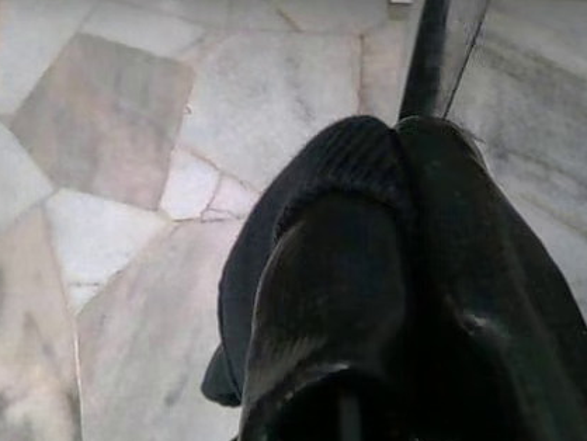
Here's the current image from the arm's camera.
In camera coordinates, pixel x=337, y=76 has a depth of 34.1 inches.
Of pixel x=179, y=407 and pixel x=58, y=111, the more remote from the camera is pixel x=58, y=111.
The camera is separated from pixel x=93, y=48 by 36.4 inches.
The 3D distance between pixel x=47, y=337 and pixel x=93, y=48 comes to 18.1 inches.
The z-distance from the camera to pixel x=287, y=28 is 35.6 inches.
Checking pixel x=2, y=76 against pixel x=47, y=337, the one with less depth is pixel x=47, y=337.
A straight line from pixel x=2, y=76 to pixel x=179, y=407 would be 23.7 inches long.
